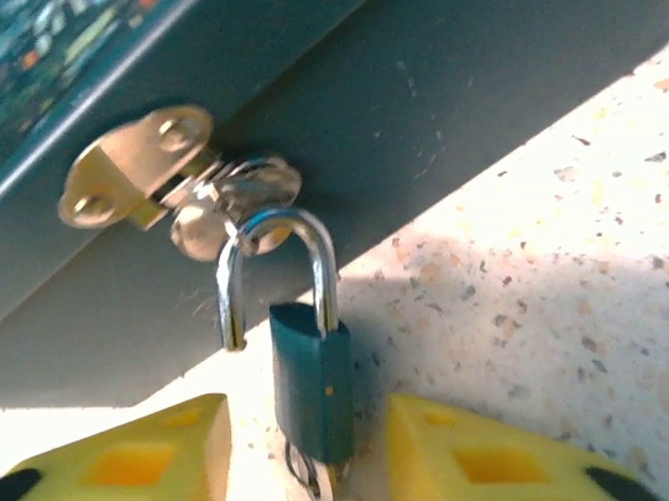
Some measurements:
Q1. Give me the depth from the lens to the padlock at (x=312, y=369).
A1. Its depth is about 82 mm.

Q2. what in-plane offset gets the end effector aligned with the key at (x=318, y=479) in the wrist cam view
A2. About 2 mm right and 9 mm down.

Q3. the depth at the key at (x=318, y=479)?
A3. 91 mm or so.

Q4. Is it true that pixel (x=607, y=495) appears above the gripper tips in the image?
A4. No.

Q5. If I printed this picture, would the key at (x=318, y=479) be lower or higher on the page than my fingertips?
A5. In the picture, the key at (x=318, y=479) appears lower than the fingertips.

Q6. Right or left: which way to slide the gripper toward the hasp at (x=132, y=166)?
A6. Pretty sure it's left.

